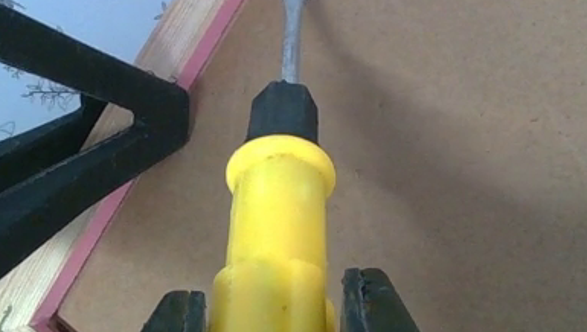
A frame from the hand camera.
How far does pixel (x=563, y=194) lie from the point of view of this shot?
A. 14.1 cm B. 21.2 cm
A. 14.1 cm

How far off is pixel (x=72, y=52) from pixel (x=569, y=285)?
A. 22.9 cm B. 11.0 cm
B. 11.0 cm

Find the depth of pixel (x=569, y=285).
A. 13.6 cm B. 23.1 cm
A. 13.6 cm

pixel (x=72, y=52) vs pixel (x=383, y=276), which is further away
A. pixel (x=72, y=52) B. pixel (x=383, y=276)
A. pixel (x=72, y=52)

